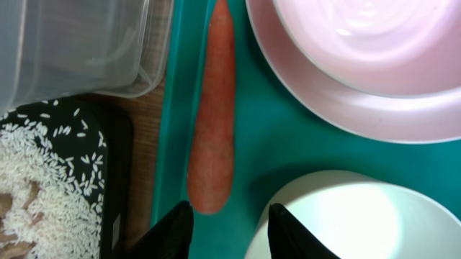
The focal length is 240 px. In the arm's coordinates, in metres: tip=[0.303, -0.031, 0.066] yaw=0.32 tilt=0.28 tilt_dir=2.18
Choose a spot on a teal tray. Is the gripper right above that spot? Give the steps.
Teal tray: at (290, 146)
Where the gripper would land: (236, 168)
Error right in the picture ≈ 0.035 m
Error up in the picture ≈ 0.011 m
Picture right, in the arm's axes = (cos(yaw), sin(yaw)) = (cos(0.32), sin(0.32)) = (0.949, 0.315)
Picture up, in the arm's axes = (-sin(yaw), cos(yaw)) = (-0.315, 0.949)
Move = error right × picture right + error up × picture up = 0.035 × (0.949, 0.315) + 0.011 × (-0.315, 0.949) = (0.030, 0.021) m
Target = tip + move = (0.303, -0.031) + (0.030, 0.021) = (0.333, -0.010) m
Length of the move = √(0.030² + 0.021²) = 0.037 m
Lined up (within 0.02 m)? 0.037 ≥ 0.02, so no
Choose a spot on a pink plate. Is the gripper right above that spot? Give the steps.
Pink plate: at (415, 121)
Where the gripper would land: (236, 168)
Error right in the picture ≈ 0.102 m
Error up in the picture ≈ 0.032 m
Picture right, in the arm's axes = (cos(yaw), sin(yaw)) = (cos(0.32), sin(0.32)) = (0.949, 0.315)
Picture up, in the arm's axes = (-sin(yaw), cos(yaw)) = (-0.315, 0.949)
Move = error right × picture right + error up × picture up = 0.102 × (0.949, 0.315) + 0.032 × (-0.315, 0.949) = (0.087, 0.062) m
Target = tip + move = (0.303, -0.031) + (0.087, 0.062) = (0.390, 0.031) m
Length of the move = √(0.087² + 0.062²) = 0.107 m
Lined up (within 0.02 m)? 0.107 ≥ 0.02, so no
